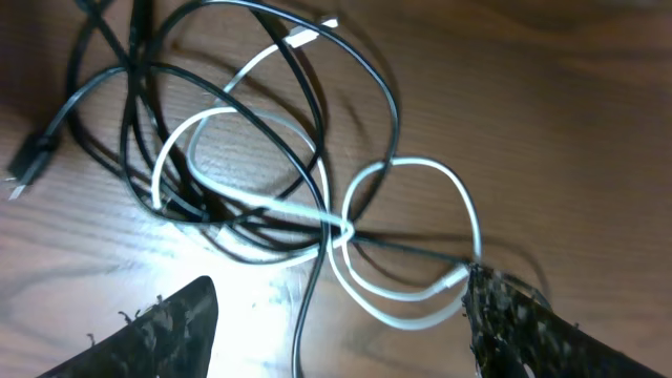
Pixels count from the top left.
From this vantage point, how far off is the spot at x=132, y=99 (mm)? Leave out the unit. 187
From this vantage point, how far off is the spot at x=650, y=362 (mm)? Leave out the unit. 271
From this vantage point, how far off is the spot at x=206, y=152 (mm)? Leave out the unit. 199
From this vantage point, how far off is the spot at x=374, y=163 (mm)? Leave out the unit. 209
From this vantage point, how far off is the spot at x=360, y=201 (mm)? Leave out the unit. 215
From this vantage point, how far off is the spot at x=612, y=133 (mm)? Leave out the unit. 218
